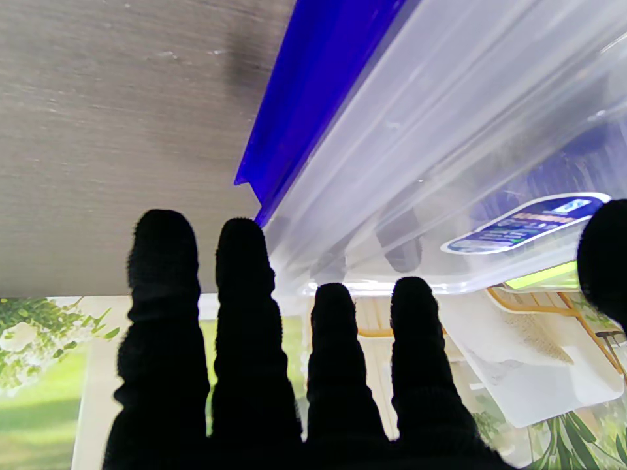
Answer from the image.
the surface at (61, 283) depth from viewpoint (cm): 34.7
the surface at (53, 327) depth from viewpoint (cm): 37.4
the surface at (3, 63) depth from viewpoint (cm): 12.4
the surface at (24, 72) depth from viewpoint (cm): 12.8
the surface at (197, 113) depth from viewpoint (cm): 15.7
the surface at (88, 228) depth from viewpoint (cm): 24.5
